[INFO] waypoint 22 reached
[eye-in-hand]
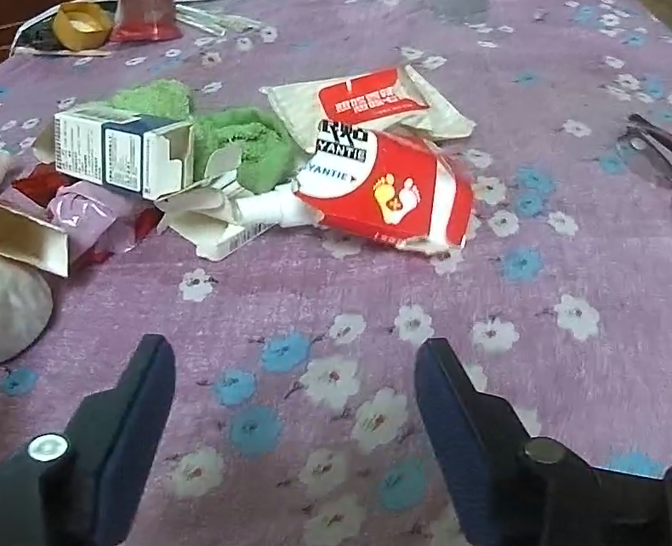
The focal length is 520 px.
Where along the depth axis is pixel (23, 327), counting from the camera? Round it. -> 9 inches
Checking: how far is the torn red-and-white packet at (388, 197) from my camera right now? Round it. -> 10 inches
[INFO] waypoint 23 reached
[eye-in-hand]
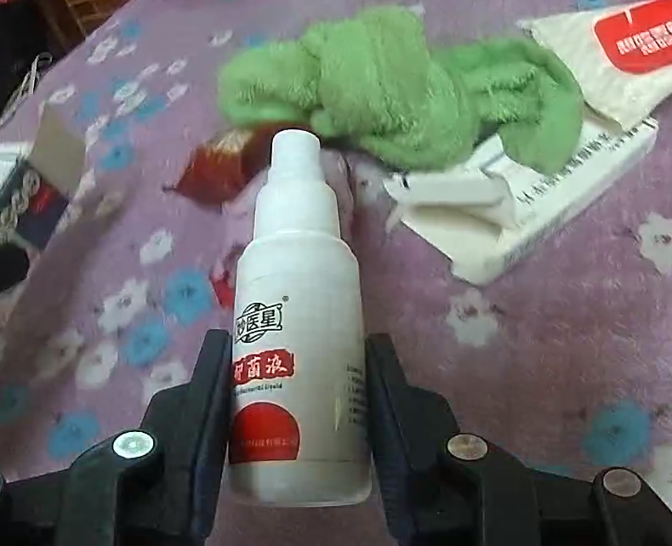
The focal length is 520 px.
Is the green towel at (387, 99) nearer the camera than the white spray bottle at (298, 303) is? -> no
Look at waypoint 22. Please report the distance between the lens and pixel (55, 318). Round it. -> 10 inches
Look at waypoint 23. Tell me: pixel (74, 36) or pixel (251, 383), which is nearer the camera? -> pixel (251, 383)
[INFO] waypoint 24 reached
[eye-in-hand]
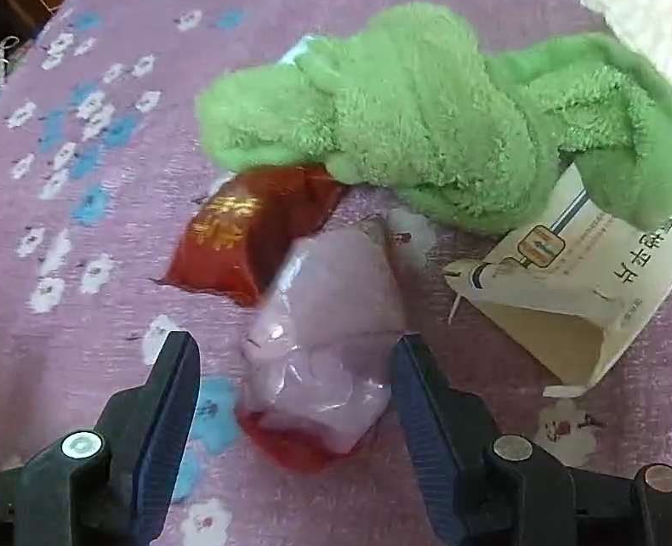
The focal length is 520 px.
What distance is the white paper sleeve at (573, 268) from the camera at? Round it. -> 5 inches
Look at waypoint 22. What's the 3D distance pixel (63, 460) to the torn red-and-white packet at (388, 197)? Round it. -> 8 inches
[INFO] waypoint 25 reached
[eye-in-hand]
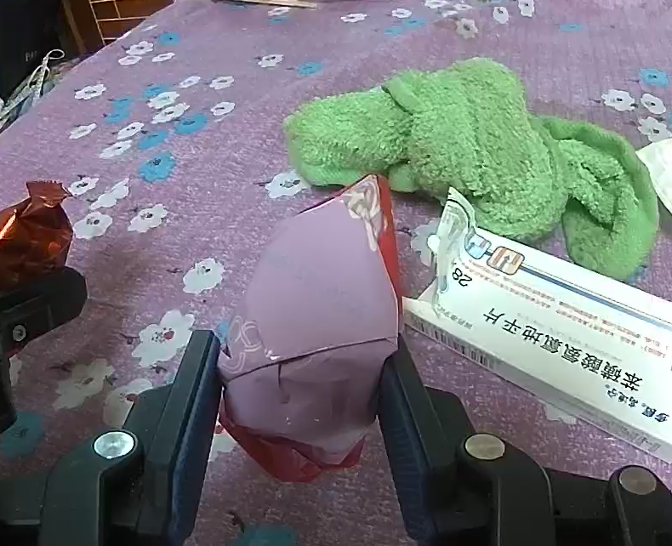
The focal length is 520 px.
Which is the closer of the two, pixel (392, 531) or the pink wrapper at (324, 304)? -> the pink wrapper at (324, 304)
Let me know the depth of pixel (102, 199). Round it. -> 10 inches
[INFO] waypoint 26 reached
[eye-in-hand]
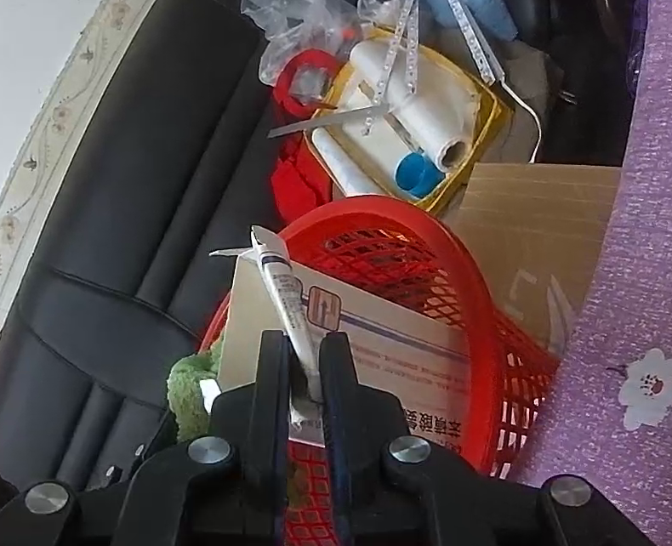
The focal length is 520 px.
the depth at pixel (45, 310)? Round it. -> 39 inches
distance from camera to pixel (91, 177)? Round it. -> 39 inches
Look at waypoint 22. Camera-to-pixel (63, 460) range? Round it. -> 3 inches
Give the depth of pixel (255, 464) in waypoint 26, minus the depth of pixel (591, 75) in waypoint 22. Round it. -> -13 inches
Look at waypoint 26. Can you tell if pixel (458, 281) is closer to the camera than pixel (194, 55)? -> yes
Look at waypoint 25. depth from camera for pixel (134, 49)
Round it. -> 17 inches
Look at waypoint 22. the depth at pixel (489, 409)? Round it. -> 4 inches
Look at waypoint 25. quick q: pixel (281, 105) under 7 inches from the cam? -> no
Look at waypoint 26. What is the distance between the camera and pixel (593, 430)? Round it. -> 6 inches
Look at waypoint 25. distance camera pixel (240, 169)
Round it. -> 11 inches
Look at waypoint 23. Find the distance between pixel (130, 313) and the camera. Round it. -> 8 inches
